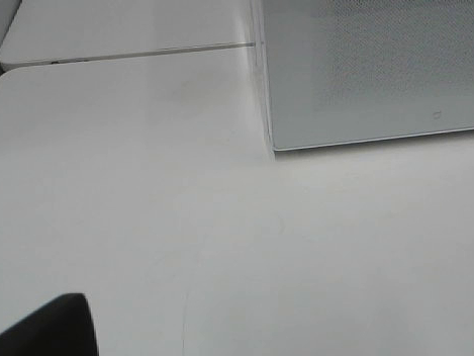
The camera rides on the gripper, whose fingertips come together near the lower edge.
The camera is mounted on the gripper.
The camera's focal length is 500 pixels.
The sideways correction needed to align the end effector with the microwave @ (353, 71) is 63mm right.
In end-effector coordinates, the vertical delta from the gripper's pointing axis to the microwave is 37mm up.
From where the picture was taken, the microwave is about 469mm away.
